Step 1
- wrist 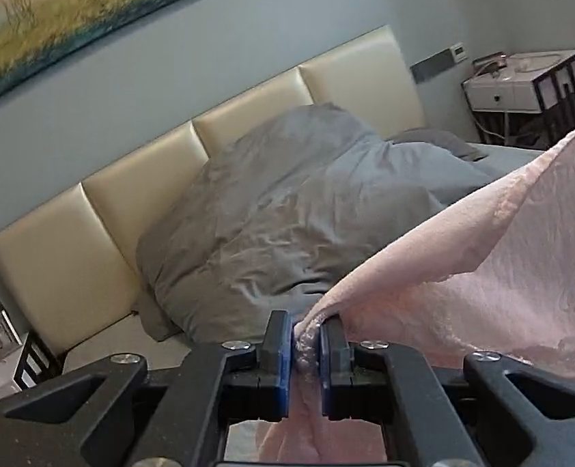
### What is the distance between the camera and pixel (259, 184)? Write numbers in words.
five feet

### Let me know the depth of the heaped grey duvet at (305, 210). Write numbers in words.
four feet

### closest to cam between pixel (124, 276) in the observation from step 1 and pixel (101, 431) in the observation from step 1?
pixel (101, 431) in the observation from step 1

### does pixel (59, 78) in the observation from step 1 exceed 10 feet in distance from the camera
no

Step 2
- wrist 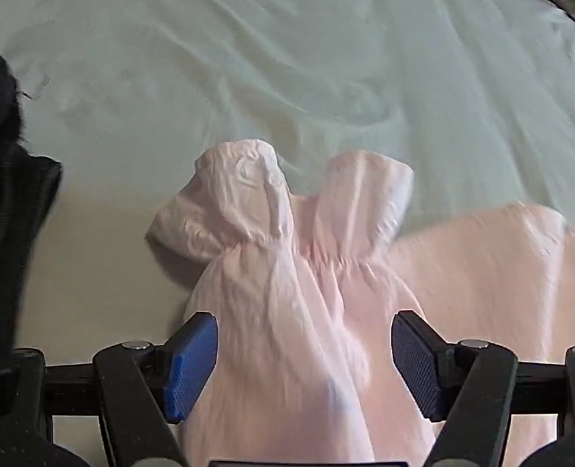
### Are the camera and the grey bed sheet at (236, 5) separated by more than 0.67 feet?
yes

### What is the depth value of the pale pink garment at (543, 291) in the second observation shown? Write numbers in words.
one foot

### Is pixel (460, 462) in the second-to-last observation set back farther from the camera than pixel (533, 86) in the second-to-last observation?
no

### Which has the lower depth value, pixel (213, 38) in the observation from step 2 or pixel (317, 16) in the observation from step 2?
pixel (213, 38) in the observation from step 2

